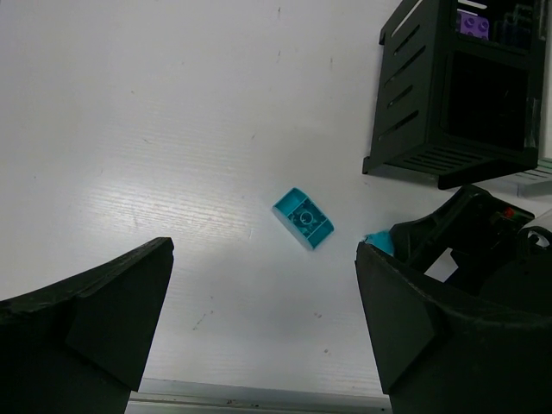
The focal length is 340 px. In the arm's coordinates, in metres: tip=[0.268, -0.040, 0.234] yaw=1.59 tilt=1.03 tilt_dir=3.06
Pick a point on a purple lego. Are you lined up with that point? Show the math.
Purple lego: at (473, 24)
Going straight down, the gripper lands at: (236, 254)
Gap right in the picture ≈ 0.230 m
Gap up in the picture ≈ 0.234 m
Picture right, in the arm's axes = (cos(yaw), sin(yaw)) = (cos(1.59), sin(1.59)) = (-0.019, 1.000)
Picture up, in the arm's axes = (-sin(yaw), cos(yaw)) = (-1.000, -0.019)
Move = gap right · picture right + gap up · picture up = 0.230 · (-0.019, 1.000) + 0.234 · (-1.000, -0.019) = (-0.238, 0.226) m
Goal = tip + move = (0.268, -0.040) + (-0.238, 0.226) = (0.030, 0.186) m
Length of the move = √((-0.238)² + 0.226²) = 0.328 m
Lined up (within 0.02 m)? 0.328 ≥ 0.02, so no
